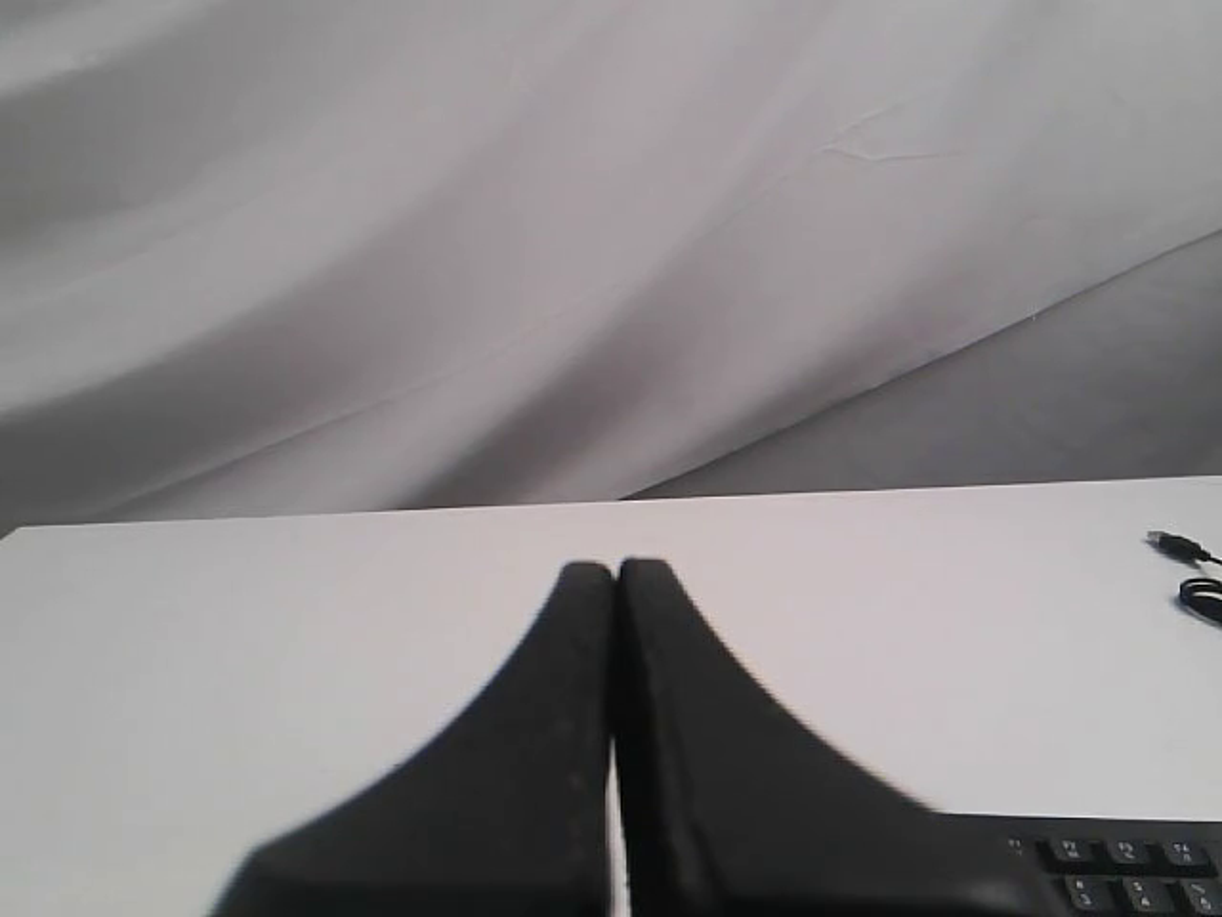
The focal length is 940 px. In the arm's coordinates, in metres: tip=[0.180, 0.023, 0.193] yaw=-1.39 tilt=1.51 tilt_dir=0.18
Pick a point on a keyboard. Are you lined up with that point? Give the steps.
Keyboard: at (1127, 864)
Spot straight below the gripper: below the picture
Offset right in the picture ~ 0.132 m
Offset up in the picture ~ 0.091 m
Picture right, in the arm's axes = (cos(yaw), sin(yaw)) = (cos(-1.39), sin(-1.39)) = (0.180, -0.984)
Picture up, in the arm's axes = (-sin(yaw), cos(yaw)) = (0.984, 0.180)
Move = offset right * picture right + offset up * picture up = 0.132 * (0.180, -0.984) + 0.091 * (0.984, 0.180) = (0.113, -0.114) m
Target = tip + move = (0.180, 0.023) + (0.113, -0.114) = (0.293, -0.091) m
Distance to move = sqrt(0.113**2 + (-0.114)**2) = 0.161 m
Lined up (within 0.02 m)? 0.161 >= 0.02, so no
